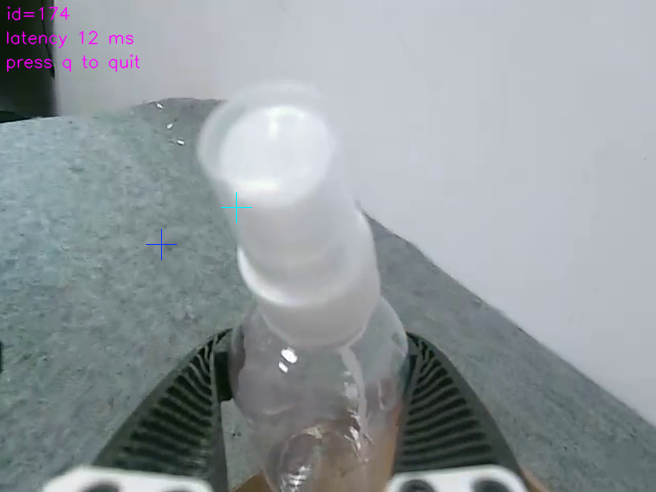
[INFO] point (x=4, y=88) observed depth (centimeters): 98.2
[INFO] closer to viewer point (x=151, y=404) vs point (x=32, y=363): point (x=151, y=404)
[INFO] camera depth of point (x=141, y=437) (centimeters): 8.3
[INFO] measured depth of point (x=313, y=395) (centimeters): 10.9
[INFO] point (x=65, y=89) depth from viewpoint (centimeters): 106.2
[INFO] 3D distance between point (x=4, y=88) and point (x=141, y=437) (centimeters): 118.5
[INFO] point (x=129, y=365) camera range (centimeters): 32.0
